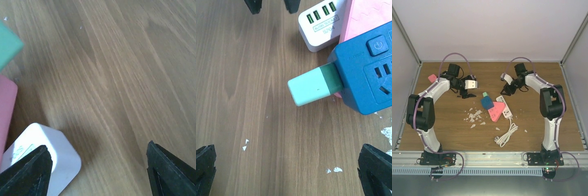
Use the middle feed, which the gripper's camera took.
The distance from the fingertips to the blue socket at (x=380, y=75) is 9.0 centimeters.
